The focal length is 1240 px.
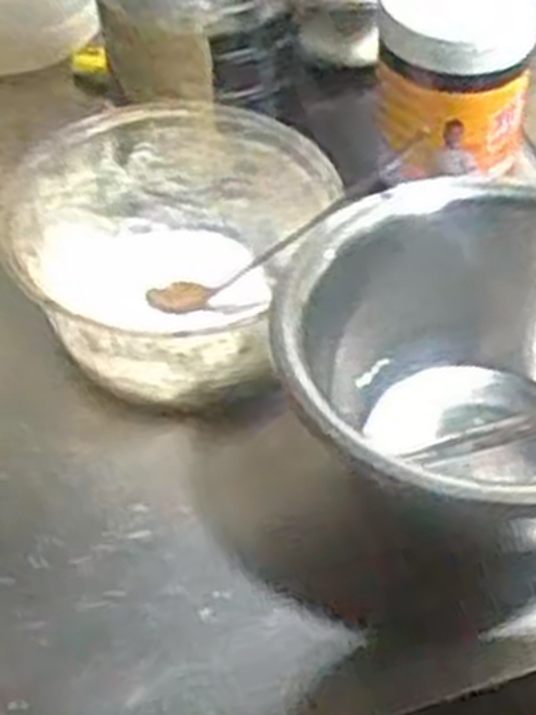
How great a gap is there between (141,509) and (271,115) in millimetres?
237

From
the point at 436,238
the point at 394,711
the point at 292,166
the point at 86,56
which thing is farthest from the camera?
the point at 86,56

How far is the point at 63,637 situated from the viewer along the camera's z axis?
0.553 m

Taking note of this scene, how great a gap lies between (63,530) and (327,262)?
0.583ft

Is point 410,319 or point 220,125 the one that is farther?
point 220,125

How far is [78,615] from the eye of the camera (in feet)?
1.838

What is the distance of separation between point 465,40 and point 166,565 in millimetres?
318

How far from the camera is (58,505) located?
0.607 meters

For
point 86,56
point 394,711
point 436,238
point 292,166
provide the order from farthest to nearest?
1. point 86,56
2. point 292,166
3. point 436,238
4. point 394,711

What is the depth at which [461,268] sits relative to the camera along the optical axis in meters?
0.615

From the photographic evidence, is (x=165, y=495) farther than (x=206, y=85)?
No

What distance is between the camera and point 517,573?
551mm

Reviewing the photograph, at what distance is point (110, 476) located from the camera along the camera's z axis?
625mm

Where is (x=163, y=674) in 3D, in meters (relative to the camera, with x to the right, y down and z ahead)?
(-0.046, 0.138, 0.536)

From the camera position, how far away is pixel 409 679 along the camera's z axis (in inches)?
20.65

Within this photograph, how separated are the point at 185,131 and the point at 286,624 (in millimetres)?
289

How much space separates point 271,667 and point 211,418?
0.153 m

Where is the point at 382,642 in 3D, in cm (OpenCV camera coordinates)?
(5.0, 12.6, 54.0)

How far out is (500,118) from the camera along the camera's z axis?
2.313ft

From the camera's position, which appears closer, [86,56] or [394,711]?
[394,711]

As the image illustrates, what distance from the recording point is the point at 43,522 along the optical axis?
598 mm

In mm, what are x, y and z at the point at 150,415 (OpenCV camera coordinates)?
(-60, 31, 649)

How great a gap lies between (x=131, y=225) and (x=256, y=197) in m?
0.075
